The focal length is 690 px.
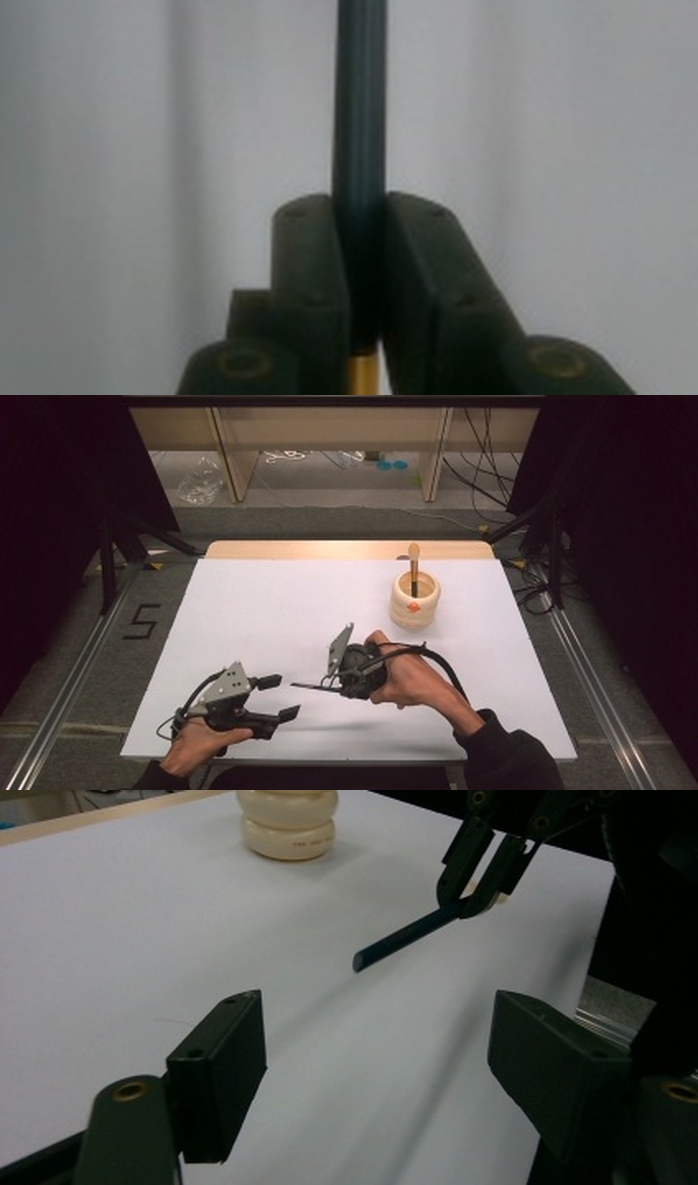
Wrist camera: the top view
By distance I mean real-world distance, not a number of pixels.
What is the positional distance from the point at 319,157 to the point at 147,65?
0.054 metres

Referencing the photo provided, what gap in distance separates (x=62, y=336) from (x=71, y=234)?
27mm

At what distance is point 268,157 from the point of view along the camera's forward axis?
0.623ft

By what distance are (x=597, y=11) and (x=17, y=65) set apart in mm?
165

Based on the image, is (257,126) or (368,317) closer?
(368,317)

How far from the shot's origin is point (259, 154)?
0.189m

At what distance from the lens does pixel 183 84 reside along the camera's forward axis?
187 mm

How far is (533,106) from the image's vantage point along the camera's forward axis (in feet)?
0.667

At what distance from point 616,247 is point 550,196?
0.080ft

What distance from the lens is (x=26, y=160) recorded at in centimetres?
17.9

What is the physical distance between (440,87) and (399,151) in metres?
0.022

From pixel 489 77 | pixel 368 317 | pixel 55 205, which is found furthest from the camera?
pixel 489 77

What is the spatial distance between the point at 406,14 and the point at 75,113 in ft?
0.316

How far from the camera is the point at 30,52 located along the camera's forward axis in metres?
0.181

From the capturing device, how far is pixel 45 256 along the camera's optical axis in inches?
7.04

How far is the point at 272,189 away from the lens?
0.189m

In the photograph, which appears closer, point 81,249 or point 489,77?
point 81,249

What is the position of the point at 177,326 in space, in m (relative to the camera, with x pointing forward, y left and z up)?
(0.183, 0.047, -0.035)

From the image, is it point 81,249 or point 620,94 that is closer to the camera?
point 81,249

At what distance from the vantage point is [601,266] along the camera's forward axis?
20.3 centimetres

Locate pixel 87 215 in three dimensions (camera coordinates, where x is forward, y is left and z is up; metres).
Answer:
(0.181, 0.070, -0.005)

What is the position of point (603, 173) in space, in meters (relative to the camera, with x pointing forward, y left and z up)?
(0.206, -0.073, 0.007)

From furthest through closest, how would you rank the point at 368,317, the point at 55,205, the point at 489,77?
the point at 489,77
the point at 55,205
the point at 368,317
